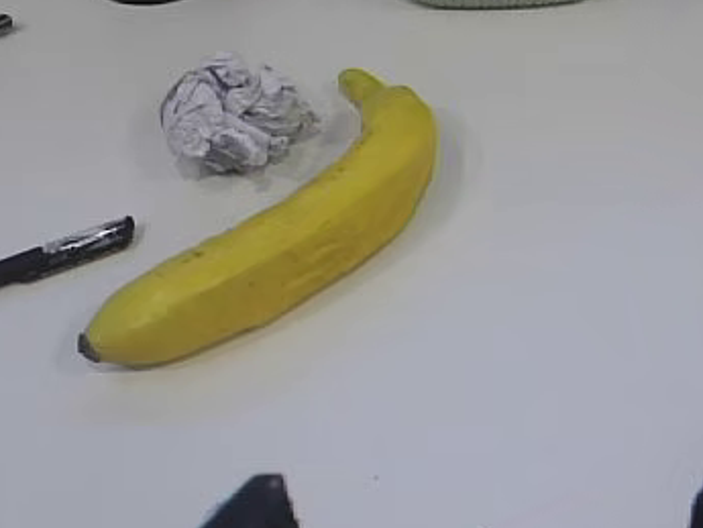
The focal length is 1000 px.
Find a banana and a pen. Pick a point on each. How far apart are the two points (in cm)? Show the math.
Banana: pixel (245, 276), depth ≈ 38.9 cm
Pen: pixel (60, 255), depth ≈ 43.0 cm
Offset in the image plane ≈ 9.0 cm
Depth offset = 43.0 - 38.9 = 4.1 cm
Total distance = √(offset in the image plane² + depth offset²) = √(9.0² + 4.1²) = 9.9 cm
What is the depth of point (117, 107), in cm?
50.1
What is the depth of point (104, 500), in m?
0.365
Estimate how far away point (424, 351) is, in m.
0.404
